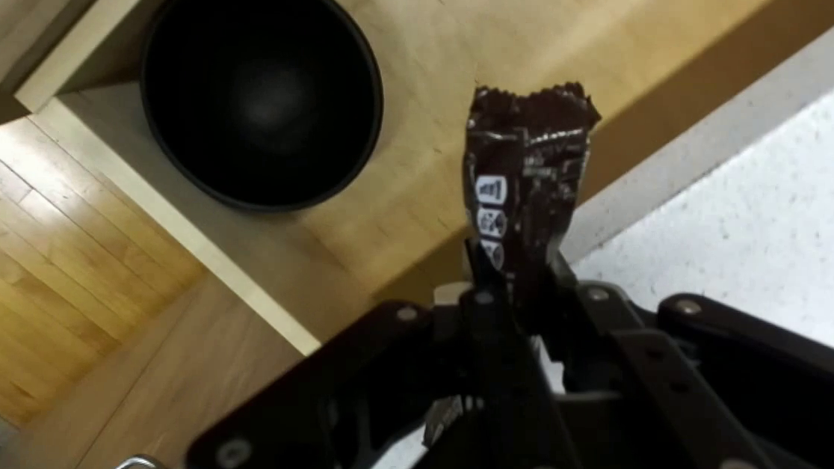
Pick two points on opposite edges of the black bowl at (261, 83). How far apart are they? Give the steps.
Real span ≈ 12.0 cm
Edge pixels: (141, 89), (381, 89)
Apparent span = 381 - 141 = 240 px
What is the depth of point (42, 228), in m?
1.158
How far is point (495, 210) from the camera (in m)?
0.136
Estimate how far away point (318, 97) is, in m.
0.320
